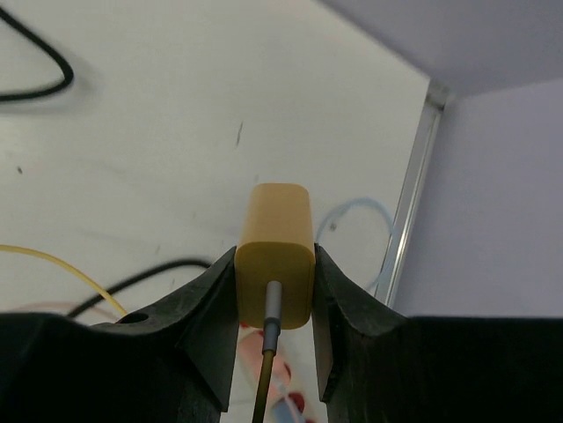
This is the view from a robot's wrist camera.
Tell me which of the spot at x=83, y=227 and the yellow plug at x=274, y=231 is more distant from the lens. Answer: The spot at x=83, y=227
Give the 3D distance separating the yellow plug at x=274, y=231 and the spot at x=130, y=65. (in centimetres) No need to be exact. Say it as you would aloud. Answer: Twenty-five centimetres
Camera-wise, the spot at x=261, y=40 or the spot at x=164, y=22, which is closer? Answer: The spot at x=164, y=22
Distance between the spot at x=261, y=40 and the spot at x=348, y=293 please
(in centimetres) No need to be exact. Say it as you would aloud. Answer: Thirty-two centimetres
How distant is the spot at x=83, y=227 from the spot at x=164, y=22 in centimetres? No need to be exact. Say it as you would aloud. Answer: Nineteen centimetres
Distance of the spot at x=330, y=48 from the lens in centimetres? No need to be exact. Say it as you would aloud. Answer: Thirty-nine centimetres
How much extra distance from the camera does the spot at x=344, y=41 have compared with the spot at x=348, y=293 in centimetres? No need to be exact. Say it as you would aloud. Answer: Thirty-one centimetres
